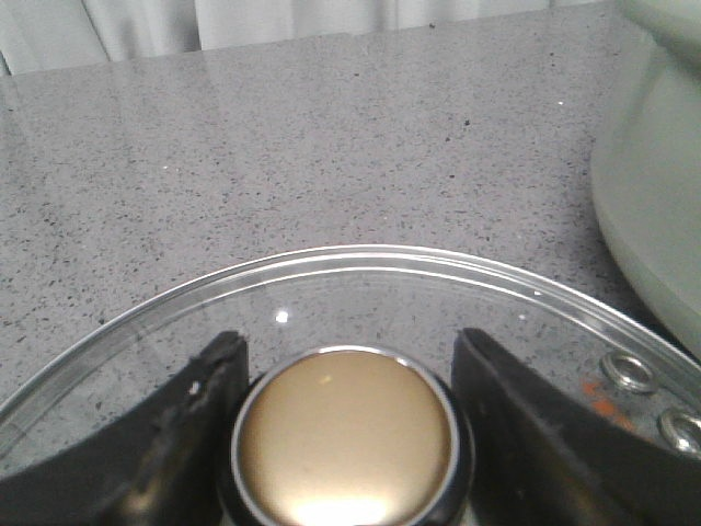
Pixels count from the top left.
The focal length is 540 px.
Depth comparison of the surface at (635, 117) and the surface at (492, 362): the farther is the surface at (635, 117).
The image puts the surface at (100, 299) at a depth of 23 centimeters.
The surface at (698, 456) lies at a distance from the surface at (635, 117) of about 10 centimeters.
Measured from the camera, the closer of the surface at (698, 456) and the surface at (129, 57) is the surface at (698, 456).
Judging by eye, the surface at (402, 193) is 28 centimeters from the camera.
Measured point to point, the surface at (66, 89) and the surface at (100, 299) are 26 centimeters apart.
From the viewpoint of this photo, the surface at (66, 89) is 42 centimeters away.
